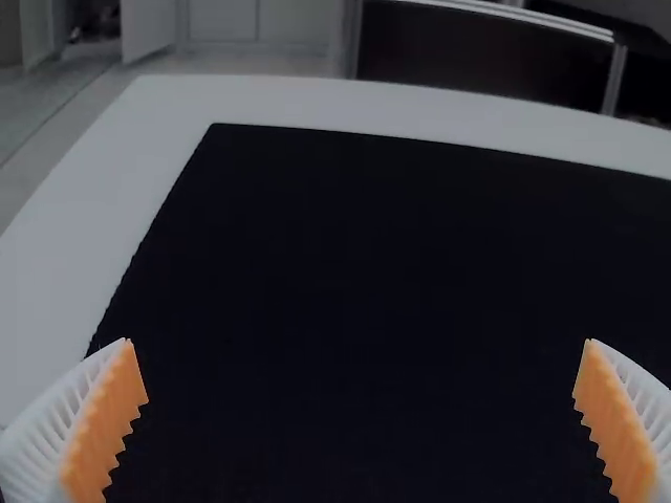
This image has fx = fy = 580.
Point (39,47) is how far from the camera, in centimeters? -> 297 centimeters
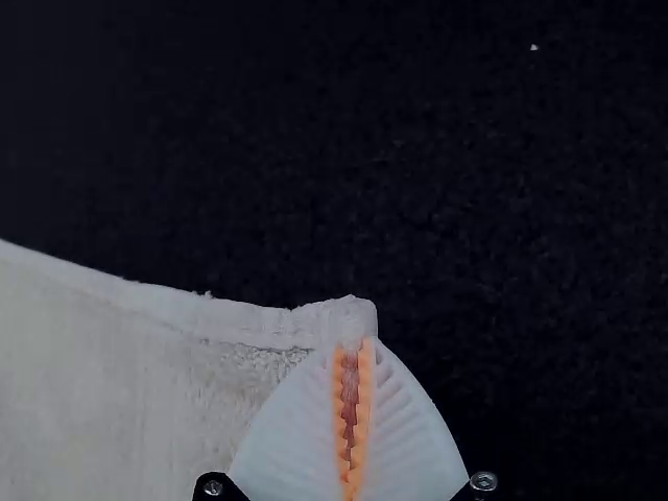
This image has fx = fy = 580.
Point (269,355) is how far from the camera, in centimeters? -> 17 centimeters
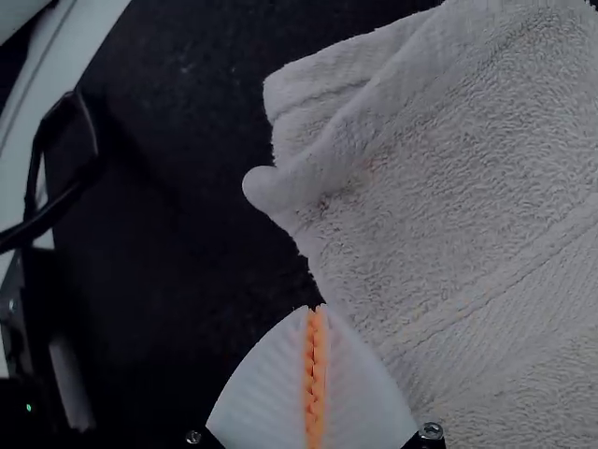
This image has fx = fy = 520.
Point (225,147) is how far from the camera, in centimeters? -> 25 centimeters
